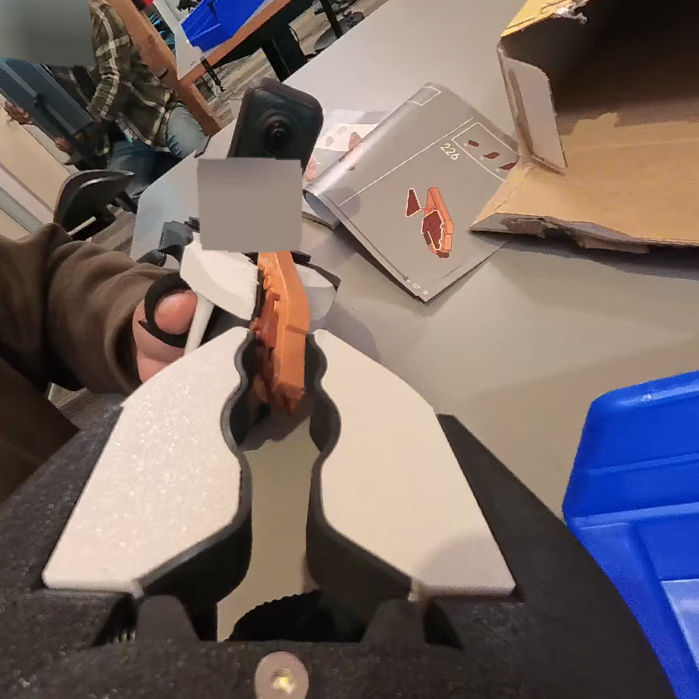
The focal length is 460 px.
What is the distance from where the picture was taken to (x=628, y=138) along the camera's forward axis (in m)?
0.29

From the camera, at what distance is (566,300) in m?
0.25

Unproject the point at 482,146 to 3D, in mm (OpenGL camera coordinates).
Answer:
(86, 138, -335)

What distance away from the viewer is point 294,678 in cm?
5.0

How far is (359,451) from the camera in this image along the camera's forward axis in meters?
0.09

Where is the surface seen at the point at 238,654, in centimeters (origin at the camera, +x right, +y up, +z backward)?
(-1.3, -3.5, -4.9)

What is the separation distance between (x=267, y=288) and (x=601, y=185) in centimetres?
21.5

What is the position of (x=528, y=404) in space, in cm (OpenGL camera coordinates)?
(7.9, -2.6, -22.5)

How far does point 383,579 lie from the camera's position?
0.217 feet

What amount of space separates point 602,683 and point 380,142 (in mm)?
350

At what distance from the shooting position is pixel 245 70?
3762mm

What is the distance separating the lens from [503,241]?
291mm

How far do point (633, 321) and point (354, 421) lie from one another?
184mm

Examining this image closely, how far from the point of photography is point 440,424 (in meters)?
0.10

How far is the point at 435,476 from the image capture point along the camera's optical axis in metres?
0.08

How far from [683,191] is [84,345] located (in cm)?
39.0
